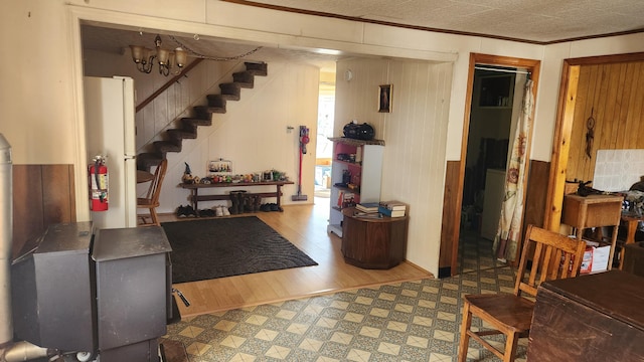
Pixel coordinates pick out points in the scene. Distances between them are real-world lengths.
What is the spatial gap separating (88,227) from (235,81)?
4.57 m

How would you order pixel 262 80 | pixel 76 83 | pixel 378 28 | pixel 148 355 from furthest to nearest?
pixel 262 80
pixel 378 28
pixel 76 83
pixel 148 355

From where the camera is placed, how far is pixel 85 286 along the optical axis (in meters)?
1.92

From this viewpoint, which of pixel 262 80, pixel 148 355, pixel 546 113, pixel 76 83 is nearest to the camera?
pixel 148 355

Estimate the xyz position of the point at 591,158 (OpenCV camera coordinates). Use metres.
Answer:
(2.92, -0.25, 4.59)

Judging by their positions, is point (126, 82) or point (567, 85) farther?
point (567, 85)

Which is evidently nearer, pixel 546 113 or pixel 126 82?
pixel 126 82

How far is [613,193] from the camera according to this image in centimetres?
448

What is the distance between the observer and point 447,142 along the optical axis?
391cm

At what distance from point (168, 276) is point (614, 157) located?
4.88 meters

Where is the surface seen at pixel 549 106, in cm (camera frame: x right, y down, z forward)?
(225, -74, 416)

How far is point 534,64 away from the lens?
4.19m

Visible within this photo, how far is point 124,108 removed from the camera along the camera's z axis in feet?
9.36

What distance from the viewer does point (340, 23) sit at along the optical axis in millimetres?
3262

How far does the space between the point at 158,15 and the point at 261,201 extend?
173 inches

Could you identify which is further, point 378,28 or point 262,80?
point 262,80

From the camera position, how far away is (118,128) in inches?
113

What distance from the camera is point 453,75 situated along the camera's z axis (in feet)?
12.5

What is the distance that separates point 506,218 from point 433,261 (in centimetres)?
97

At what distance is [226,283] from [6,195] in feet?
6.78

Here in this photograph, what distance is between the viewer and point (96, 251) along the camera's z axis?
201 centimetres

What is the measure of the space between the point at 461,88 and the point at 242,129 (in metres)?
3.81

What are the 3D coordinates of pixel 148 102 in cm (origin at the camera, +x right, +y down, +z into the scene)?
(-254, -115, 616)
